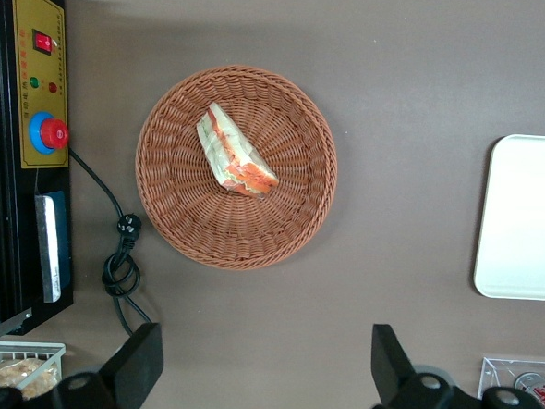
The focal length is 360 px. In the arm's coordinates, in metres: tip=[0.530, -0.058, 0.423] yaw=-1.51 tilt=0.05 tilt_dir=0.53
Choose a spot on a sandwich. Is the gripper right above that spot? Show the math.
Sandwich: at (235, 162)
Where the gripper would land: (292, 216)
Error right in the picture ≈ -0.066 m
Error up in the picture ≈ 0.082 m
Picture right, in the arm's axes = (cos(yaw), sin(yaw)) = (cos(-1.51), sin(-1.51)) = (0.061, -0.998)
Picture up, in the arm's axes = (-sin(yaw), cos(yaw)) = (0.998, 0.061)
Move = error right × picture right + error up × picture up = -0.066 × (0.061, -0.998) + 0.082 × (0.998, 0.061) = (0.078, 0.071) m
Goal = tip + move = (0.530, -0.058) + (0.078, 0.071) = (0.608, 0.013) m
Distance to move = √(0.078² + 0.071²) = 0.105 m
Lined up (within 0.02 m)? 0.105 ≥ 0.02, so no
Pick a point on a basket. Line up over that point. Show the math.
Basket: at (303, 219)
Where the gripper would land: (292, 216)
Error right in the picture ≈ 0.017 m
Error up in the picture ≈ -0.003 m
Picture right, in the arm's axes = (cos(yaw), sin(yaw)) = (cos(-1.51), sin(-1.51)) = (0.061, -0.998)
Picture up, in the arm's axes = (-sin(yaw), cos(yaw)) = (0.998, 0.061)
Move = error right × picture right + error up × picture up = 0.017 × (0.061, -0.998) + (-0.003) × (0.998, 0.061) = (-0.002, -0.017) m
Goal = tip + move = (0.530, -0.058) + (-0.002, -0.017) = (0.528, -0.075) m
Distance to move = √((-0.002)² + (-0.017)²) = 0.017 m
Lined up before the move (within 0.02 m)? 0.017 < 0.02, so yes
